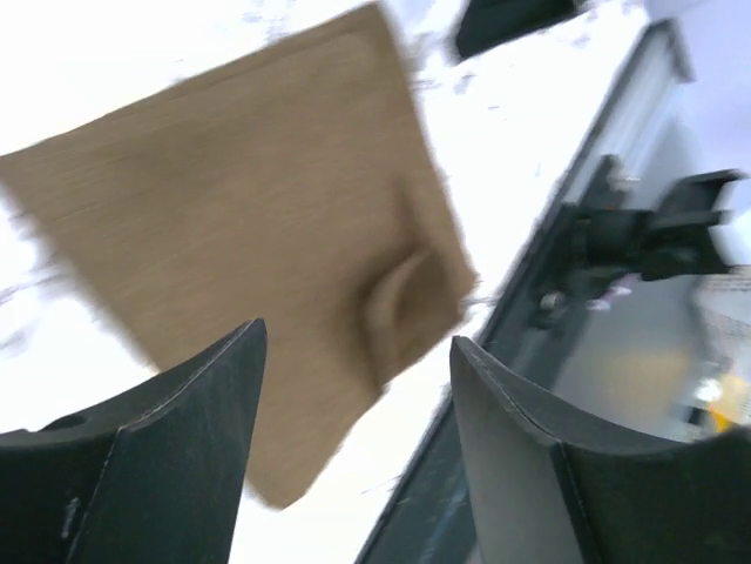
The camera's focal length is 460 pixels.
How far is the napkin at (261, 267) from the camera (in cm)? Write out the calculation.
Physical span ≈ 25.7 cm
Opposite edges: (185, 81), (337, 449)
Span in the image = sqrt((337 - 185)^2 + (449 - 81)^2) = 398 px
Depth = focal length * physical span / span in the image = 460 * 25.7 / 398 = 29.7 cm
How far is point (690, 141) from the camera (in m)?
0.647
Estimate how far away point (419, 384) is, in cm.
38.8
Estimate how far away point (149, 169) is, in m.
0.246
